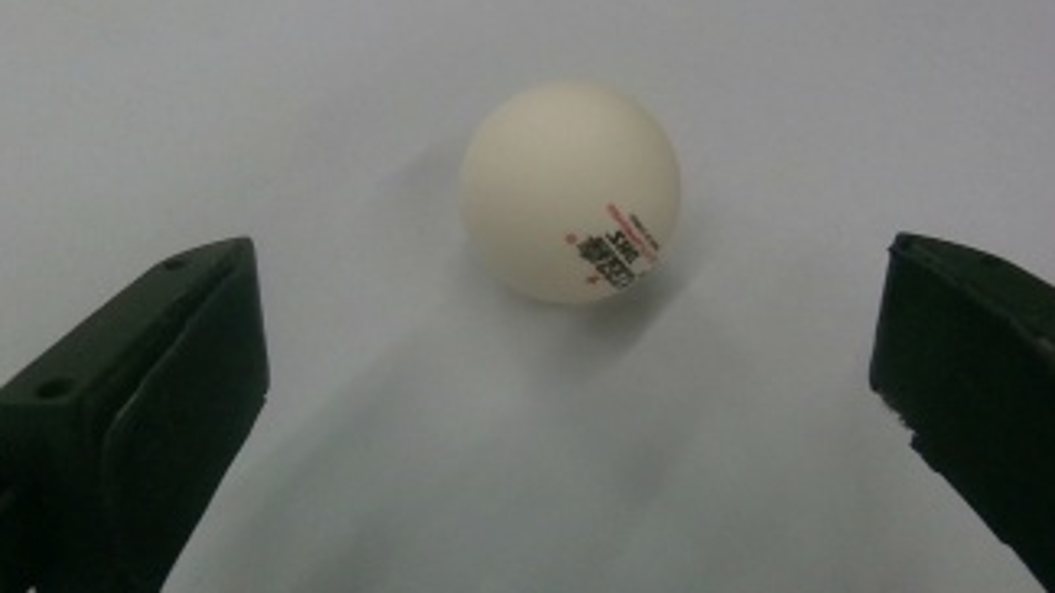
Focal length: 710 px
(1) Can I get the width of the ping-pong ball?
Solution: Close to 36 millimetres.
